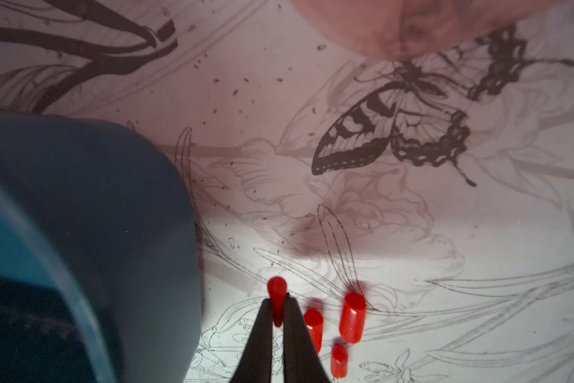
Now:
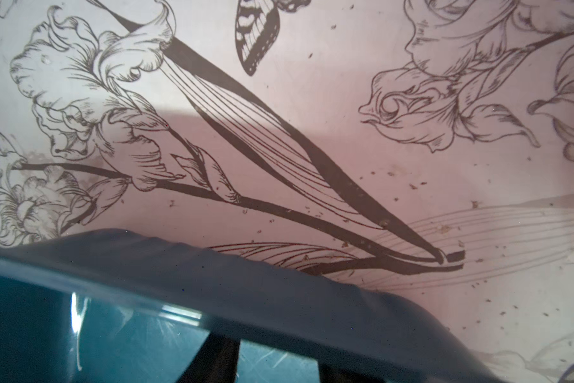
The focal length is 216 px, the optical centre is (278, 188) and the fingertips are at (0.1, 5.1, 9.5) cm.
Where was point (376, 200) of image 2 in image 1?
out of view
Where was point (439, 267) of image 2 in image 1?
[155, 53]
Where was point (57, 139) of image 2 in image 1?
out of view
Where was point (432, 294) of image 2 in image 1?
[159, 90]
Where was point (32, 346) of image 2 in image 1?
out of view
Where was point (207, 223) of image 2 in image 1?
out of view
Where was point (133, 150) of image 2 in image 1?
out of view
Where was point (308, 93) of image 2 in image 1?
out of view
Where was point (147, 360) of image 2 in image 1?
out of view
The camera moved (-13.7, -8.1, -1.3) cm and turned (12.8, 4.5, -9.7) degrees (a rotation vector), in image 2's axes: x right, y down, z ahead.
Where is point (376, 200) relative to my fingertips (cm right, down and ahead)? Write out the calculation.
Match in image 1: out of view, so can't triangulate
Depth ≈ 11.4 cm
Right of the camera = (x − centre x) × depth ÷ focal length = (376 − 278) × 11.4 ÷ 216 = 5.2 cm
Down from the camera = (y − centre y) × depth ÷ focal length = (200 − 188) × 11.4 ÷ 216 = 0.6 cm
Offset = (right, down, depth) − fingertips = (5.2, 0.6, 11.4) − (0.1, 5.1, 9.5) = (5.1, -4.5, 1.9) cm
Is that point where the fingertips would close? no
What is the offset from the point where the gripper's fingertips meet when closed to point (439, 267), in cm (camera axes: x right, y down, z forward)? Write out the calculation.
Match in image 1: (155, 53)
Lens distortion: small
Without the rotation = (155, 53) rotated by (-12.8, -4.5, 9.7) degrees = (167, 91)
Disparity in x = 167 − 439 = -272 px
Pixels from centre = 167 − 278 = -111 px
Depth = (focal length × move right − pixels from centre × move ahead) ÷ disparity = (216 × (-13.7) − (-111) × (-1.3)) ÷ (-272) = (-2959.2 − 144.3) ÷ (-272) = -3103.5 ÷ (-272) = 11.4 cm
Right of the camera ≈ 8.5 cm
Down from the camera ≈ 3.9 cm
Offset = (right, down, depth) − fingertips = (8.5, 3.9, 11.4) − (0.1, 5.1, 9.5) = (8.4, -1.2, 1.9) cm
Is that point where the fingertips would close? no
